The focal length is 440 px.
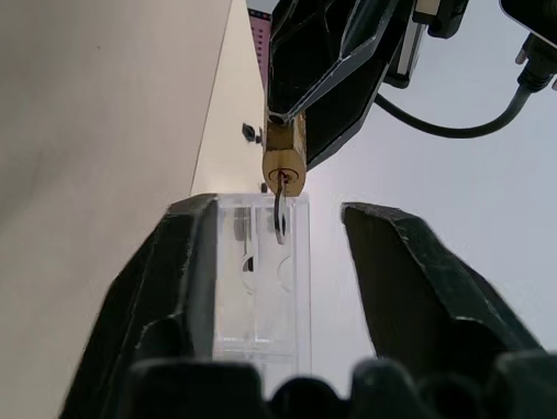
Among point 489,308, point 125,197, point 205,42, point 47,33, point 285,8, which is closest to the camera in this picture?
point 489,308

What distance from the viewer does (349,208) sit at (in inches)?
4.28

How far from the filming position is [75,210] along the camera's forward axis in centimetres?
20.0

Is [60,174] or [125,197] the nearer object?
[60,174]

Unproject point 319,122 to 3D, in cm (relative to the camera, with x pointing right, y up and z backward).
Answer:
(1.2, 2.7, -13.3)

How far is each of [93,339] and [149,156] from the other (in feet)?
0.766

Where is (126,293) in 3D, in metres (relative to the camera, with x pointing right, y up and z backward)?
(-0.023, -0.013, -0.065)

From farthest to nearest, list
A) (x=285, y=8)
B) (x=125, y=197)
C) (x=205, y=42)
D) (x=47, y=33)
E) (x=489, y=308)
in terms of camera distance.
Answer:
1. (x=205, y=42)
2. (x=125, y=197)
3. (x=47, y=33)
4. (x=285, y=8)
5. (x=489, y=308)

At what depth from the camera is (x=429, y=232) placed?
0.078 meters

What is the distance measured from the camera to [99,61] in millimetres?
217

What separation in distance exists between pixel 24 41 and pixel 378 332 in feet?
0.563

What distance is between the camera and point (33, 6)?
17.0 centimetres

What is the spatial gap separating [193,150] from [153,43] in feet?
0.367

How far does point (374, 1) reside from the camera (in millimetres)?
102

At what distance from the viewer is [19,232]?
6.45 inches

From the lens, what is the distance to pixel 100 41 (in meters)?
0.218

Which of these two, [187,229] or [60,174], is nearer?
[187,229]

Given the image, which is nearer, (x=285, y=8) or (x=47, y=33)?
(x=285, y=8)

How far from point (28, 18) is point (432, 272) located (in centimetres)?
18.1

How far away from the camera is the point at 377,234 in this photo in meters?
0.087

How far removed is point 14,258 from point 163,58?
0.624 ft

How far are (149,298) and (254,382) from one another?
0.065 feet

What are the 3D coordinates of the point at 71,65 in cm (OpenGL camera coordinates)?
(-9.7, 6.8, -19.5)
